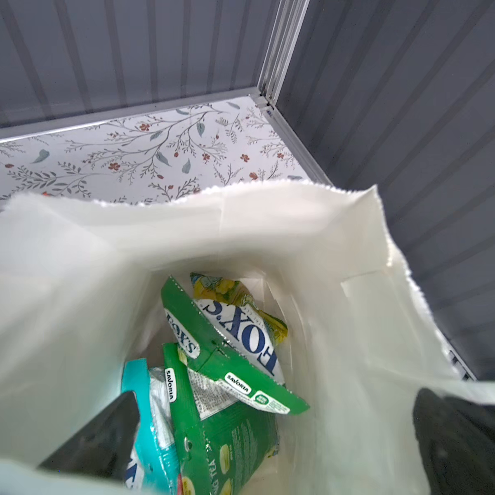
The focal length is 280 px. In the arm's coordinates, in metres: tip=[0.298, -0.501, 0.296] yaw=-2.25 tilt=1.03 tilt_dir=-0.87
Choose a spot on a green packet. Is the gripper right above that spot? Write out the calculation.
Green packet: pixel (226, 428)
Where the gripper would land: (212, 419)
Error right in the image ≈ 0.014 m
Error up in the image ≈ -0.006 m
Image right, in the arm's axes = (cos(yaw), sin(yaw)) = (cos(-2.25), sin(-2.25)) = (-0.628, -0.778)
Image up, in the arm's axes = (-sin(yaw), cos(yaw)) = (0.778, -0.628)
Move = error right × image right + error up × image up = 0.014 × (-0.628, -0.778) + (-0.006) × (0.778, -0.628) = (-0.013, -0.007) m
Goal = tip + move = (0.298, -0.501) + (-0.013, -0.007) = (0.285, -0.508) m
Length of the move = √((-0.013)² + (-0.007)²) = 0.015 m
Lined up (within 0.02 m)? 0.015 < 0.02, so yes
